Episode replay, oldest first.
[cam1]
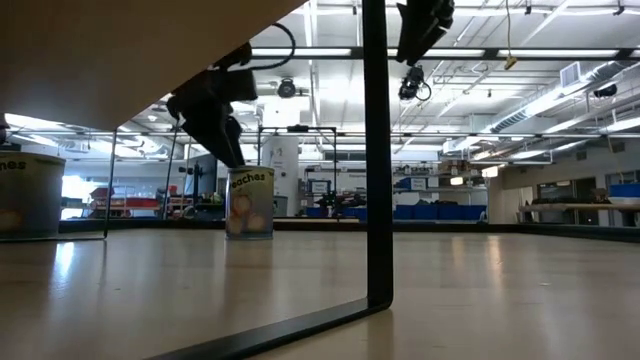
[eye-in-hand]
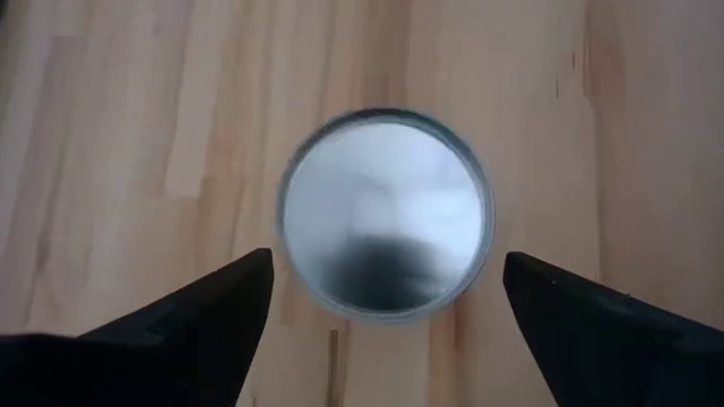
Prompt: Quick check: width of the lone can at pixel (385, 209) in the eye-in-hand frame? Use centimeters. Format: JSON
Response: {"value_cm": 6.9}

